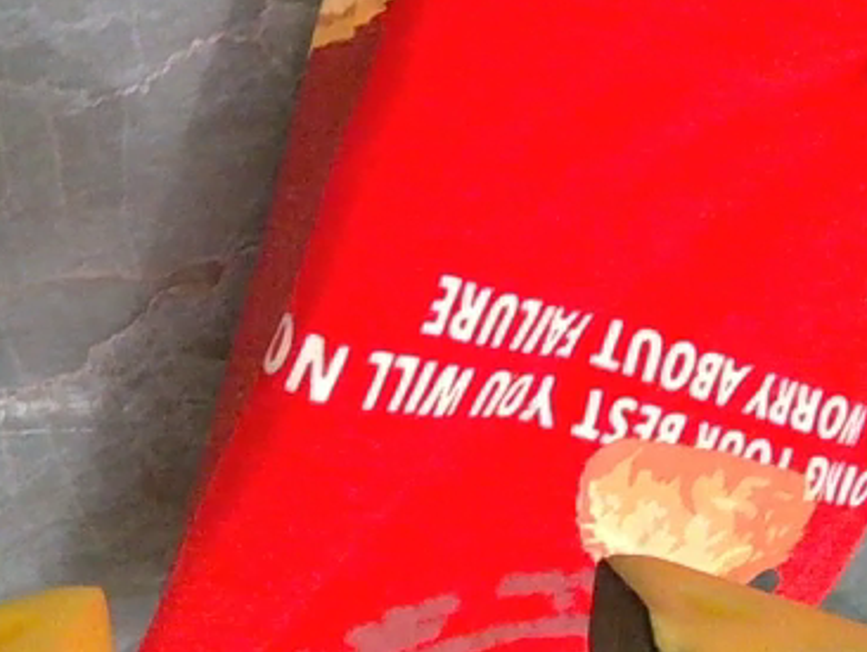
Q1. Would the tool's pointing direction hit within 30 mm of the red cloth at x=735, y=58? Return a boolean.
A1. False

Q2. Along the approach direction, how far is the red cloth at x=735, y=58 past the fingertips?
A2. About 3.3 in.

